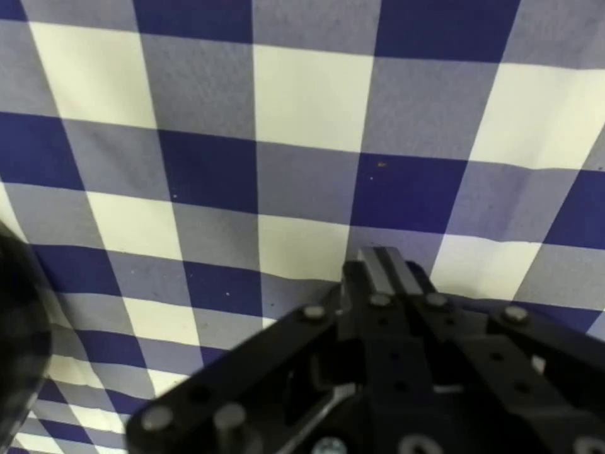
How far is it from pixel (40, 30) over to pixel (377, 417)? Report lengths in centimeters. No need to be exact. It comes to 19 centimeters.
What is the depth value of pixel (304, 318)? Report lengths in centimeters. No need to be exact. 12 centimeters, roughly.
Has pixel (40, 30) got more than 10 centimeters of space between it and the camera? Yes
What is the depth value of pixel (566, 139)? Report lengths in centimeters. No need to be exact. 18 centimeters.
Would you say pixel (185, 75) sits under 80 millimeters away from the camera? No
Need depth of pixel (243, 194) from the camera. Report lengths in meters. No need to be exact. It's about 0.22 meters away.
